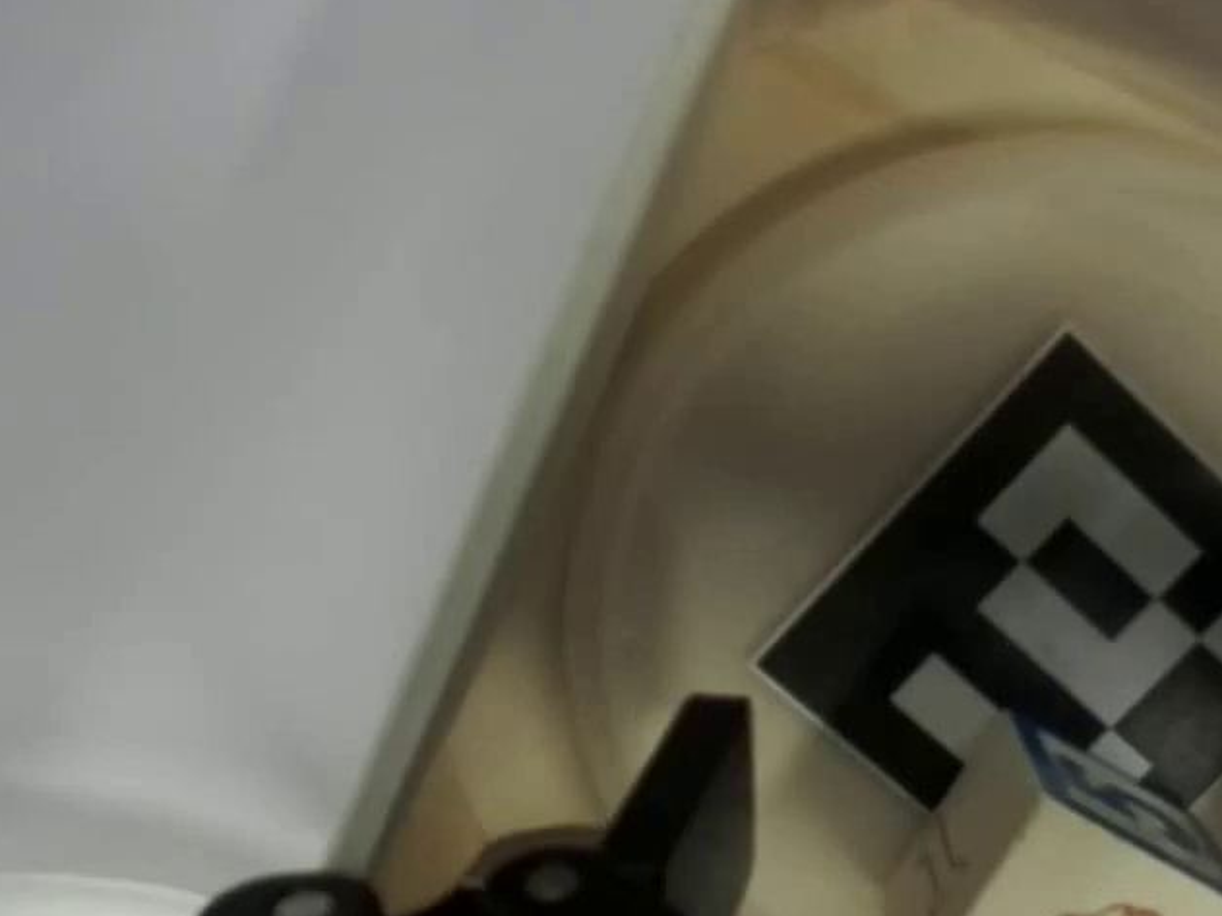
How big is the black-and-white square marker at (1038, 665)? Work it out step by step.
Physical size ≈ 5.2 cm
Edge pixels: (914, 796), (1216, 479)
Size in pixels = sqrt((1216 - 914)^2 + (796 - 479)^2) = 438 px
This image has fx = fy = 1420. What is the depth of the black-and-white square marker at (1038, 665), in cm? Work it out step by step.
Depth = focal length * physical size / size in pixels = 1420 * 5.2 / 438 = 16.9 cm
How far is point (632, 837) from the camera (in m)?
0.121
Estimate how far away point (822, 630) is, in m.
0.166
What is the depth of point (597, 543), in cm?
16.4
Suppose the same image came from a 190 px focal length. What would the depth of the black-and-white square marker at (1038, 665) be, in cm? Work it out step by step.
Depth = focal length * physical size / size in pixels = 190 * 5.2 / 438 = 2.3 cm
